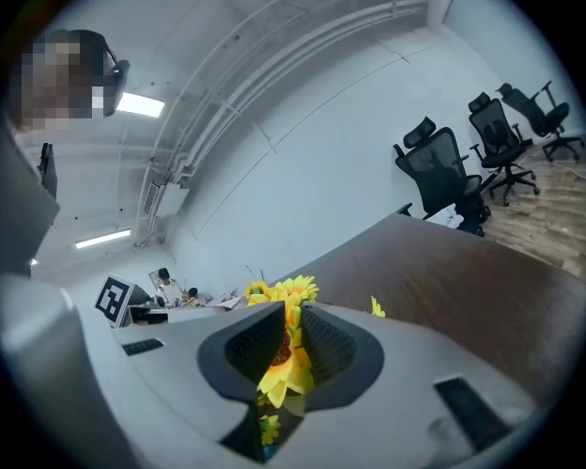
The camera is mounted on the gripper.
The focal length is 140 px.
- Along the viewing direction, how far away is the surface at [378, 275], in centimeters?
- About 31.1 centimeters from the camera.
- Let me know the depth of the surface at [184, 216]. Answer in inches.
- Maybe 111.7 inches.
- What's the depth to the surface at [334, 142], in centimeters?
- 149.5 centimeters from the camera.
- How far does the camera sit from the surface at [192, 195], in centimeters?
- Somewhere near 257.2 centimeters.
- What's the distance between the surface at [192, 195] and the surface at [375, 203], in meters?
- Best guess: 3.293 meters.
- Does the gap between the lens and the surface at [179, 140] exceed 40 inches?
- Yes
